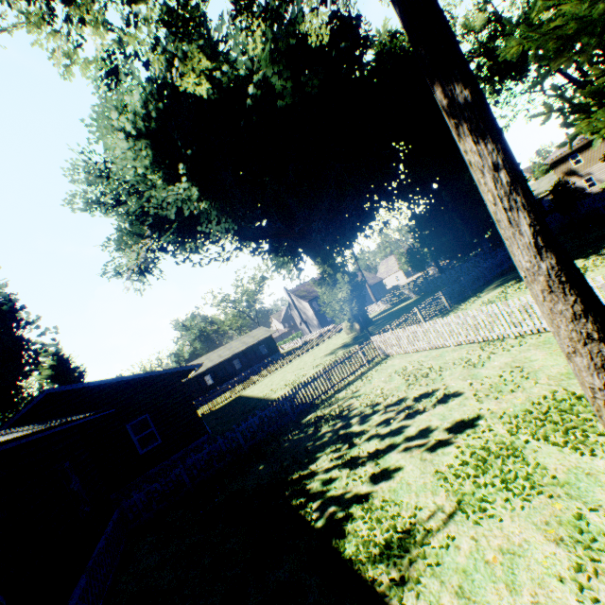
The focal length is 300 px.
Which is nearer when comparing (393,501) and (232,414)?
(393,501)

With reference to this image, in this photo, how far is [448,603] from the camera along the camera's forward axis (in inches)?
147

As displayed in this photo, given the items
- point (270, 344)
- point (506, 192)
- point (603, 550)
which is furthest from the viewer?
point (270, 344)

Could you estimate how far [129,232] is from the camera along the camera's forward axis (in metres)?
32.5

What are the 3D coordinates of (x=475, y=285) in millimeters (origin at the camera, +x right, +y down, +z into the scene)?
(12203, -1164, 21281)

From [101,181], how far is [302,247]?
74.2ft

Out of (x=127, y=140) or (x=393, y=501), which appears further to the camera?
(x=127, y=140)

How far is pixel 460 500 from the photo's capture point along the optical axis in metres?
5.04

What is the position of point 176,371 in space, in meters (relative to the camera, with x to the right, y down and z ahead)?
(-6.72, 3.70, 16.11)

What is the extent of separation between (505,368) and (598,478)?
467 cm

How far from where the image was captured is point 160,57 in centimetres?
741

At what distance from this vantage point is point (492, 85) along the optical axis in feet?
117

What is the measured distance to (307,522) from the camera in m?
6.55

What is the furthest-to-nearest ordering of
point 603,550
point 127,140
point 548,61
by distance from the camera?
point 127,140
point 548,61
point 603,550

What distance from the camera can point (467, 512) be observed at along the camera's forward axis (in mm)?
4719

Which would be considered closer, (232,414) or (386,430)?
(386,430)

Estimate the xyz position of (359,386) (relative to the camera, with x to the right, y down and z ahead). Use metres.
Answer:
(2.65, 3.88, 14.02)

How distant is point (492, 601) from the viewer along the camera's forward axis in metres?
3.51

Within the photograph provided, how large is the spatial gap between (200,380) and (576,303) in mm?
48775

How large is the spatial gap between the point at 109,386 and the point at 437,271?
4948 centimetres

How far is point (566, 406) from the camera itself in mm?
5910

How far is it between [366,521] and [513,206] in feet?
19.8

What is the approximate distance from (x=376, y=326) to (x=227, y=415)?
15974 millimetres
